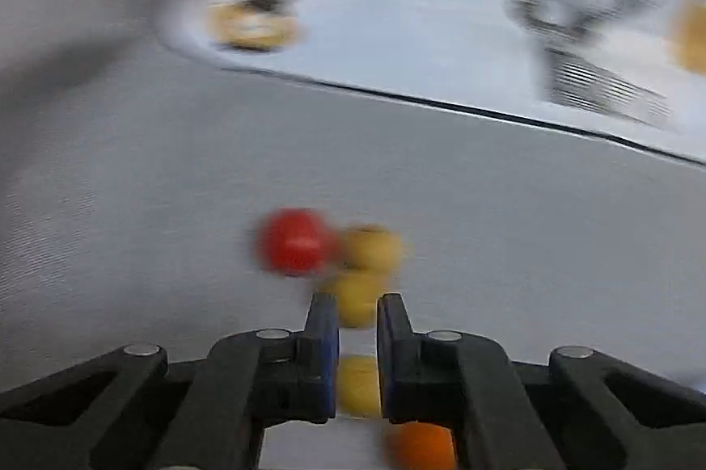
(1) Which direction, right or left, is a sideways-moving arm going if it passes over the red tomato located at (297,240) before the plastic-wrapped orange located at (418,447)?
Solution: right
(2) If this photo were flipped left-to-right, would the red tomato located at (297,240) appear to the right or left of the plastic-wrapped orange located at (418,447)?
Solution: right
